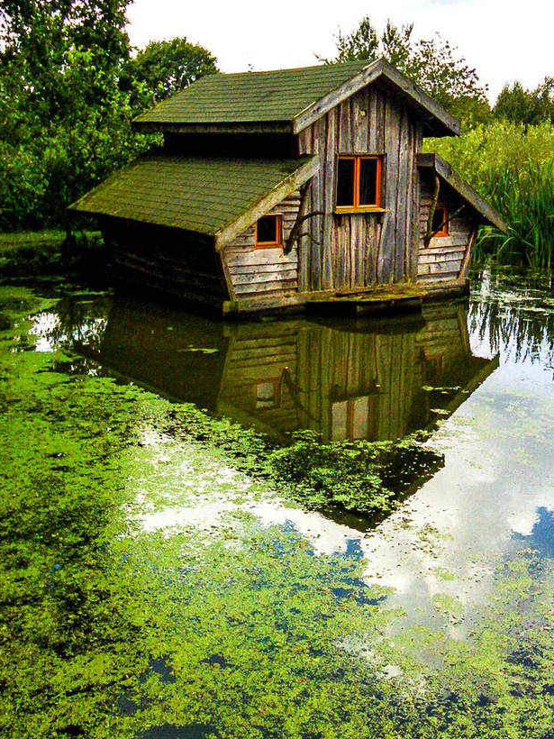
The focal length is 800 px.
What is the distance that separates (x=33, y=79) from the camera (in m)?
16.5

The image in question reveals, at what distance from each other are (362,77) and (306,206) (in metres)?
2.12

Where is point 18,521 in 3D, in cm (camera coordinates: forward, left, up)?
(558, 178, -104)

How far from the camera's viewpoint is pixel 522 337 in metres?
11.3

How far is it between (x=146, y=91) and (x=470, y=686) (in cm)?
1543

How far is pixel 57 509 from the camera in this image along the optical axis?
576 centimetres

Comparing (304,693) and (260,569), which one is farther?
(260,569)

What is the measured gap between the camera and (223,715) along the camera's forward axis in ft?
12.2

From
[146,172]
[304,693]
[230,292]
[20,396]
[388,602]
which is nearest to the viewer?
[304,693]

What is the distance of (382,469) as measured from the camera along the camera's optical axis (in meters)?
6.55

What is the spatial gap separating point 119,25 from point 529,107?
25.4 metres

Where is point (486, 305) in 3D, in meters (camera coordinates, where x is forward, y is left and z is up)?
(13.32, -3.50, 1.06)

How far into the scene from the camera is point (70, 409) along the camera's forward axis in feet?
25.6

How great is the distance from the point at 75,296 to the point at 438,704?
11.1 metres

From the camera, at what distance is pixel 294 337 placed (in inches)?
427

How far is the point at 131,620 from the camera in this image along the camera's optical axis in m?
4.46

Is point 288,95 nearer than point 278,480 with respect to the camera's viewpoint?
No

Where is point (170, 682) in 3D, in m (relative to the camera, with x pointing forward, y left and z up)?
(3.93, 0.51, -1.50)

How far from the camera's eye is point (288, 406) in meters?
8.09

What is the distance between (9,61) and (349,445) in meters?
16.5

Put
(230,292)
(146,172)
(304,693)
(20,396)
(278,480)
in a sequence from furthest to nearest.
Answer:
(146,172) > (230,292) > (20,396) > (278,480) > (304,693)

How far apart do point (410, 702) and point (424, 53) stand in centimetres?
3178

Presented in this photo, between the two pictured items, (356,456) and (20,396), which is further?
(20,396)
